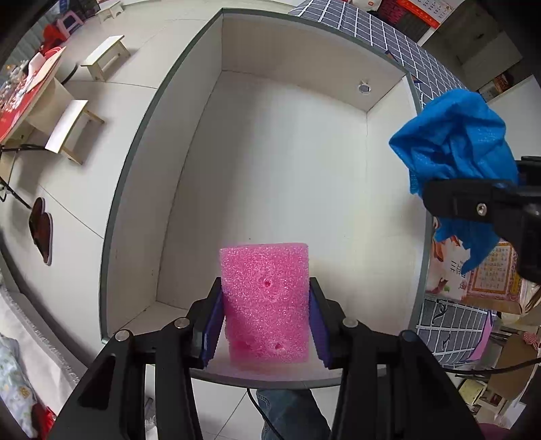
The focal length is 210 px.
- estimated depth of the point at <197, 174>: 0.200 meters
- white open box in frame: yes
- line length the point at <310, 85> to the point at <301, 173>: 0.119 meters
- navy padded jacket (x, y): navy padded jacket not found
- pixel of the pink foam block: <265, 301>
